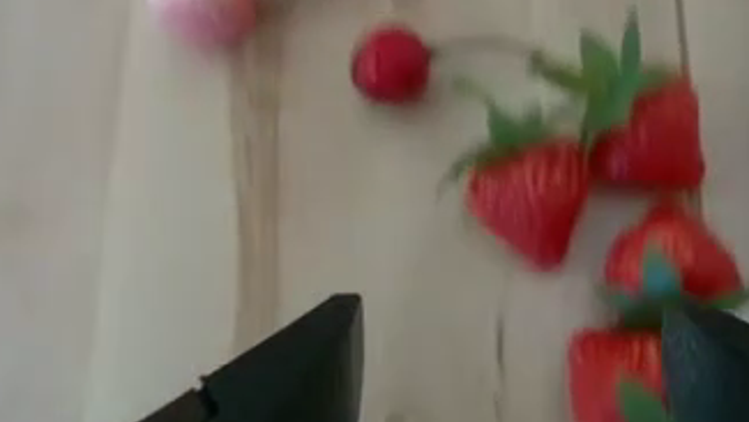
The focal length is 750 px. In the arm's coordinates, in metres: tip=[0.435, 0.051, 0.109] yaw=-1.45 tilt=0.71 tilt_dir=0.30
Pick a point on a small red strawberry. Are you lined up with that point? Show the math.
Small red strawberry: at (616, 377)
Spot straight below the gripper: (541, 390)
Error right in the picture ≈ 0.018 m
Error up in the picture ≈ 0.000 m
Picture right, in the arm's axes = (cos(yaw), sin(yaw)) = (cos(-1.45), sin(-1.45)) = (0.121, -0.993)
Picture up, in the arm's axes = (-sin(yaw), cos(yaw)) = (0.993, 0.121)
Move = error right × picture right + error up × picture up = 0.018 × (0.121, -0.993) + 0.000 × (0.993, 0.121) = (0.002, -0.018) m
Goal = tip + move = (0.435, 0.051) + (0.002, -0.018) = (0.437, 0.033) m
Distance to move = √(0.002² + (-0.018)²) = 0.018 m
Lined up (within 0.02 m)? 0.018 < 0.02, so yes
